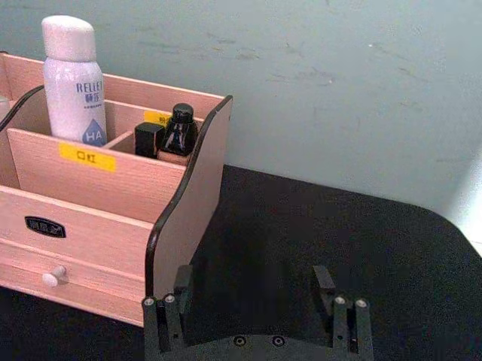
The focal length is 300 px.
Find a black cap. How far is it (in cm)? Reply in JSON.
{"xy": [183, 112], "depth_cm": 23.7}
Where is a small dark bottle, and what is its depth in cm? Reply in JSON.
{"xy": [181, 131], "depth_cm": 24.0}
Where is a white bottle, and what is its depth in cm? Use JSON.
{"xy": [72, 74], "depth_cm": 22.7}
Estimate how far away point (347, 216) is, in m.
0.399
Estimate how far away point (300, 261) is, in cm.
31.2
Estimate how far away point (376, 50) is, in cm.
37.5
